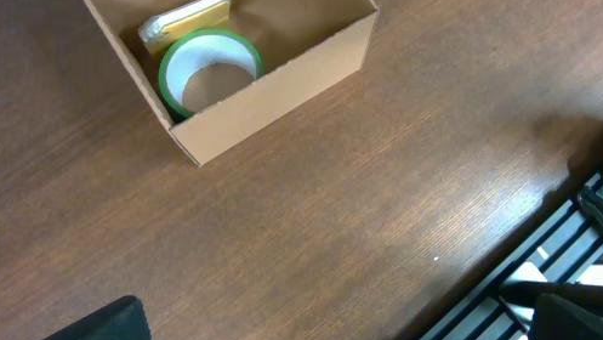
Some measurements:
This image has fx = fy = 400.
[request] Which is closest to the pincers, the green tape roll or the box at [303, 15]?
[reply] The green tape roll is the nearer one.
